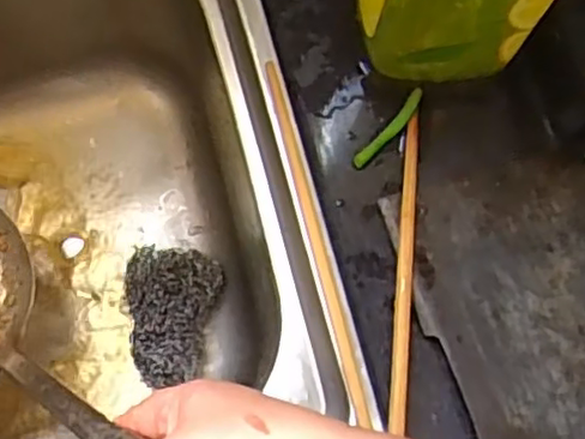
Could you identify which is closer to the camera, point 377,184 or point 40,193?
point 377,184

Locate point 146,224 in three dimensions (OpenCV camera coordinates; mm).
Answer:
(-112, 4, 574)

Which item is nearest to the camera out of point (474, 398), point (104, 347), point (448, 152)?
point (474, 398)

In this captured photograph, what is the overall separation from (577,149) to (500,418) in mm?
150

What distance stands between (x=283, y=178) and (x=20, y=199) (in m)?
0.27

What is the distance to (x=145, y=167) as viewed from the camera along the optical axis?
1.924ft

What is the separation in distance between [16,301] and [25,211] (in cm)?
11.6

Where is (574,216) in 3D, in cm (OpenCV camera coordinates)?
(14.7, -0.1, 40.8)

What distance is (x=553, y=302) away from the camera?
39.1cm

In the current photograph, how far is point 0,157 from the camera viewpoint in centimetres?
58.5

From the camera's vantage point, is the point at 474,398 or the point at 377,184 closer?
the point at 474,398

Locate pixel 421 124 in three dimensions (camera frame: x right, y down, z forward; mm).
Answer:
(69, -51, 414)

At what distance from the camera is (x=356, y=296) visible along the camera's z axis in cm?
39.3

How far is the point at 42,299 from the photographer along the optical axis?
1.840 feet

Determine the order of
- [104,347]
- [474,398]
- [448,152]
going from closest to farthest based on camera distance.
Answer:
[474,398]
[448,152]
[104,347]

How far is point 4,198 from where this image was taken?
0.58m

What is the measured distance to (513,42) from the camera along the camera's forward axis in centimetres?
37.8

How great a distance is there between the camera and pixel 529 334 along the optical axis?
0.38 meters

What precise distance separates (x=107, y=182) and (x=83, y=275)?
0.249 feet

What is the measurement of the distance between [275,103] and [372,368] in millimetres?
149

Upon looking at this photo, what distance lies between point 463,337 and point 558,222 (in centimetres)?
8.3

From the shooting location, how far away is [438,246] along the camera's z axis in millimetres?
397
